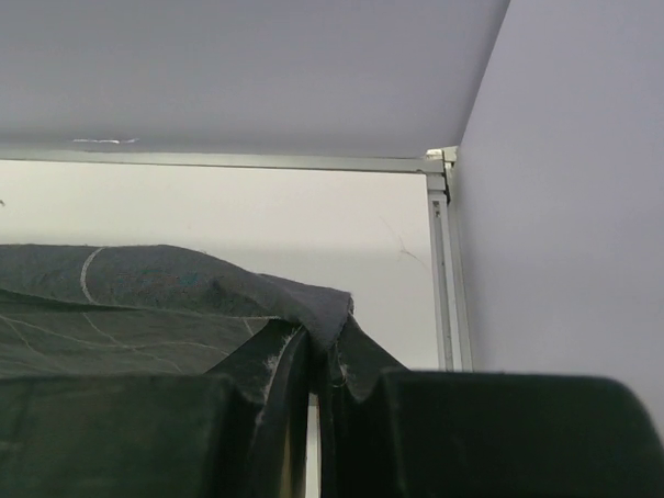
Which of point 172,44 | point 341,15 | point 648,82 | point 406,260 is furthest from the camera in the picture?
point 406,260

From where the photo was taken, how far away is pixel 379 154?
0.62m

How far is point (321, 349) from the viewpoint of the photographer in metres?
0.10

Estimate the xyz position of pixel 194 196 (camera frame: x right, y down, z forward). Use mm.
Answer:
(-183, -70, 572)

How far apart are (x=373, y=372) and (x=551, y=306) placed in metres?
0.30

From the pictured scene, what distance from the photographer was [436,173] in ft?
2.01

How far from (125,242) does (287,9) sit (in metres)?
0.34

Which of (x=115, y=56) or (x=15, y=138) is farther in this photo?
(x=15, y=138)

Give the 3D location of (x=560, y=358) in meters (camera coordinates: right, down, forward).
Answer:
(0.167, 0.080, 0.317)

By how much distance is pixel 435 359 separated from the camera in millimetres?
482

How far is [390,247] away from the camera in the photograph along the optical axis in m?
0.54

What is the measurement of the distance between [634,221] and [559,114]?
4.67 inches

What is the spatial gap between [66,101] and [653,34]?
600 millimetres

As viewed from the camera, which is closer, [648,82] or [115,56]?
[648,82]

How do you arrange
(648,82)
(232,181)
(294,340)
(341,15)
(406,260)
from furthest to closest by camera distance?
(232,181), (406,260), (341,15), (648,82), (294,340)

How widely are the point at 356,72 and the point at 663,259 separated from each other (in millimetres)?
370

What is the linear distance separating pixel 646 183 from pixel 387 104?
352 millimetres

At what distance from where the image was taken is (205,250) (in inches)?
21.13

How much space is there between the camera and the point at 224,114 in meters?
0.56

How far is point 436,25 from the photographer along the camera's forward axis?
0.44 meters

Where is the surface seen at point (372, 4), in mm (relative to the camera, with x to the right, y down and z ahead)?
(40, -238, 418)

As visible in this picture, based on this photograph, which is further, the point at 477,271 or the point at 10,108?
the point at 10,108

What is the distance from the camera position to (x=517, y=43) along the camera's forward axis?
15.71 inches
